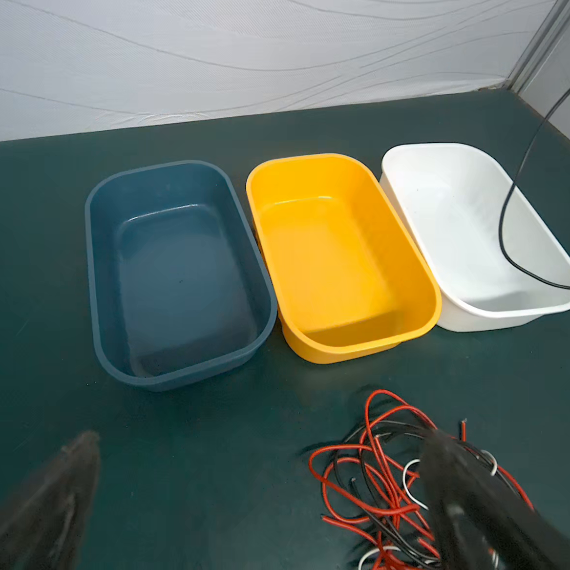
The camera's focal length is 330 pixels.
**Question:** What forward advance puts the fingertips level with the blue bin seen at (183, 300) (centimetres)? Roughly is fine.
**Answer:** ~25 cm

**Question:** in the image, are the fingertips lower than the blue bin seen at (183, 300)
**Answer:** Yes

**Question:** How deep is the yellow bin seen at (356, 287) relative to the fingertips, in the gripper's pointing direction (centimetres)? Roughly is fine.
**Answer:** ~28 cm

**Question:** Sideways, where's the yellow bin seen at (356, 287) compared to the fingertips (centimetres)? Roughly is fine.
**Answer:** Right 12 cm

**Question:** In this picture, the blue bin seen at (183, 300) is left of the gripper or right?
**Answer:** Left

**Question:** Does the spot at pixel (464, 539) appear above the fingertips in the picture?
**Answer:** No

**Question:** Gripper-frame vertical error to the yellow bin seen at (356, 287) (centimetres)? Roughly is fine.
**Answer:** Down 11 cm

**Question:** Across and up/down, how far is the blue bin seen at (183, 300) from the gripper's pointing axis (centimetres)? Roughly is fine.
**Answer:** Left 9 cm, down 11 cm

